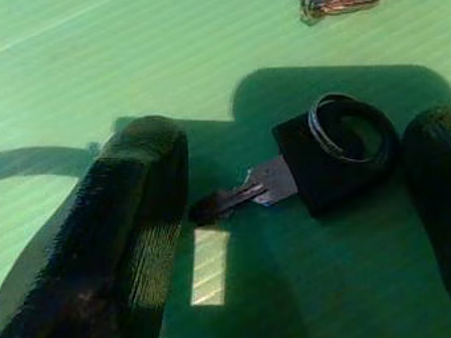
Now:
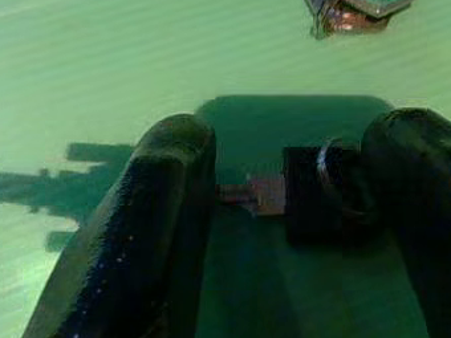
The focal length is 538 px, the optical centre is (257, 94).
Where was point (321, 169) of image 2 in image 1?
moved
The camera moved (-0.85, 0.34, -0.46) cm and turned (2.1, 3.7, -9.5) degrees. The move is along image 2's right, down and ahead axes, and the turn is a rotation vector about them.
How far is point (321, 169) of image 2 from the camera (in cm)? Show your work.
Match in image 1: it moved, so can't triangulate
Depth ~ 10.9 cm
